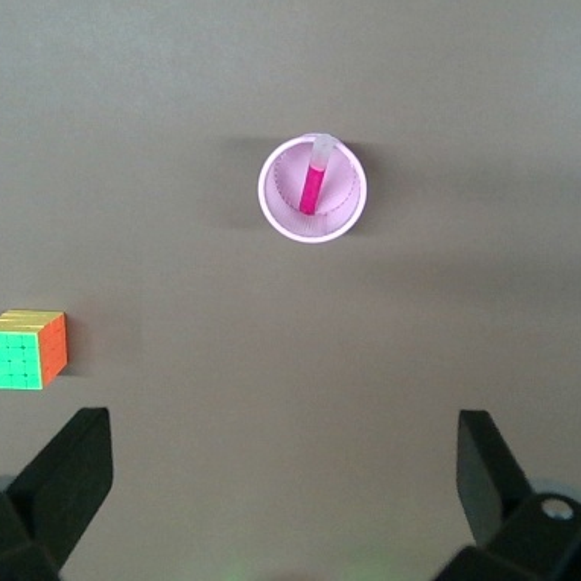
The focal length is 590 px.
* **the pink cup left/right from fingers:** right: 1.0in
* **gripper-frame in-plane TCP move to the pink marker:** right: 0.4in, up: 3.8in
* **fingertip advance needed to reach the pink cup:** 14.6in
